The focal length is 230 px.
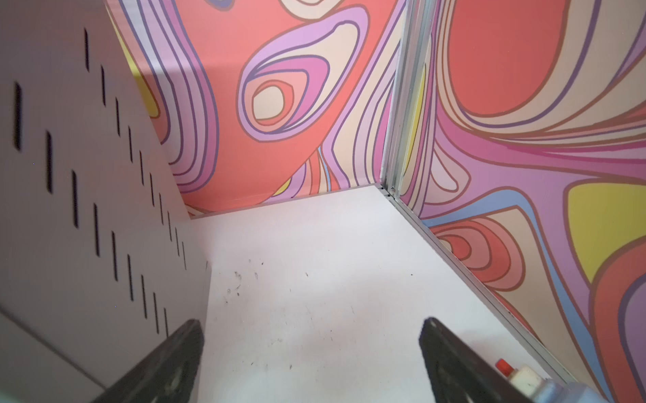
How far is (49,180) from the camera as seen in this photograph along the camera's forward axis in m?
0.099

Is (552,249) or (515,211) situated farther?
(515,211)

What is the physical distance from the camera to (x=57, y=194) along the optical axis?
0.102 meters

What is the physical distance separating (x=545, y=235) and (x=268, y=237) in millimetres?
373

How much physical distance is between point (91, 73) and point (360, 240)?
0.355 m

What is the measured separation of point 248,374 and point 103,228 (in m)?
0.193

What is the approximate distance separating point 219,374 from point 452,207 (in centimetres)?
40.9

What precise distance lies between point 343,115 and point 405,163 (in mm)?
173

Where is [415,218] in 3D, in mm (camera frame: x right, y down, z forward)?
(192, 34, 494)

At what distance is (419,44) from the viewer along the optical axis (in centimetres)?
40.2

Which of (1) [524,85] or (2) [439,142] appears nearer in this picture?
(1) [524,85]

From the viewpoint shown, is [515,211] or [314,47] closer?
[515,211]

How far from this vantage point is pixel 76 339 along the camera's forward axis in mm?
97

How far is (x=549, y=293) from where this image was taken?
28.8 cm

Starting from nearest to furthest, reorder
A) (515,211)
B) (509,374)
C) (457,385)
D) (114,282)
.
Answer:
(457,385) < (114,282) < (509,374) < (515,211)

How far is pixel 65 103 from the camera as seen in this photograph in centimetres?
11.5

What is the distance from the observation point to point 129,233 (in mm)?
154

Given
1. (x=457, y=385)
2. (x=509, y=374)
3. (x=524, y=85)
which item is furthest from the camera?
(x=524, y=85)

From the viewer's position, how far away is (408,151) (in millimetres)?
501

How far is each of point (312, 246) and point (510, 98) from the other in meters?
0.322

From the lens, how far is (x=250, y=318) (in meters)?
0.280

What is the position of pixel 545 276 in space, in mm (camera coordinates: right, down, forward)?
(265, 84, 289)

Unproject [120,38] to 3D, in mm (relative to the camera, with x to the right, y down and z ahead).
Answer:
(-291, -220, 311)
